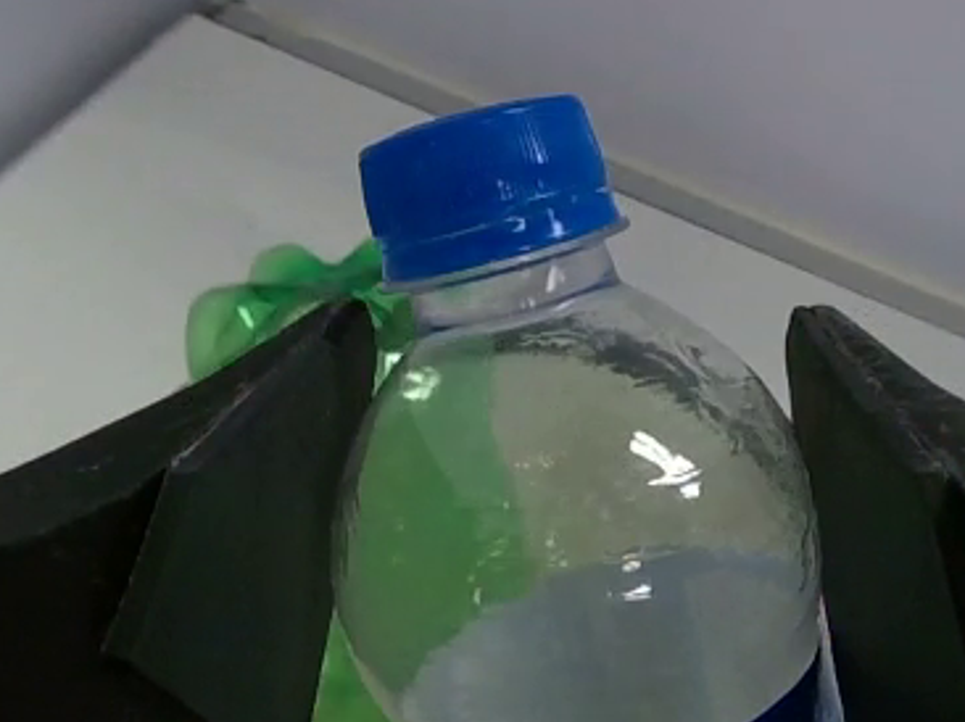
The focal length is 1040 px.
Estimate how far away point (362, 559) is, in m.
0.120
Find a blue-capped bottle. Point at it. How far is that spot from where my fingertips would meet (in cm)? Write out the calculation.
Where the fingertips would meet: pixel (580, 325), depth ≈ 14.9 cm
Blue-capped bottle: pixel (599, 660), depth ≈ 10.9 cm
Forward = object depth - fingertip depth = 10.9 - 14.9 = -4.0 cm
Right of the fingertips ≈ 0.4 cm
Down from the fingertips ≈ 3.1 cm
Total distance = sqrt(forward^2 + right^2 + down^2) = sqrt((-4.0)^2 + 0.4^2 + 3.1^2) = 5.1 cm
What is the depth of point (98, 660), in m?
0.072
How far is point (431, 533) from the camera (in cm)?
11.6
